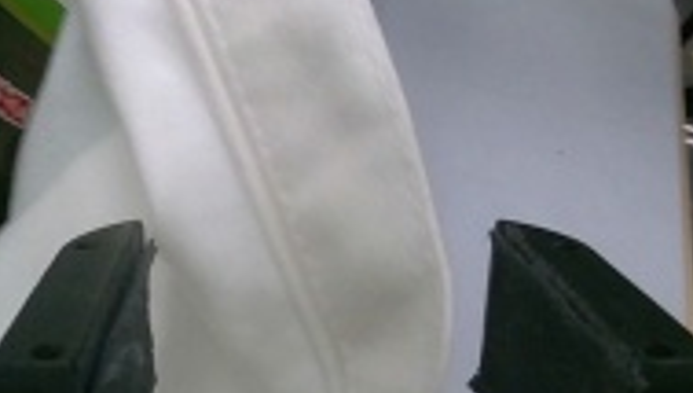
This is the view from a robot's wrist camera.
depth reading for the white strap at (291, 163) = 11.4 cm.
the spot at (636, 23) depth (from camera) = 37.0 cm.
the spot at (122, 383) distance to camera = 8.1 cm.
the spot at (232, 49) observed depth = 11.5 cm.
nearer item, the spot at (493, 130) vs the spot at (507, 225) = The spot at (507, 225).
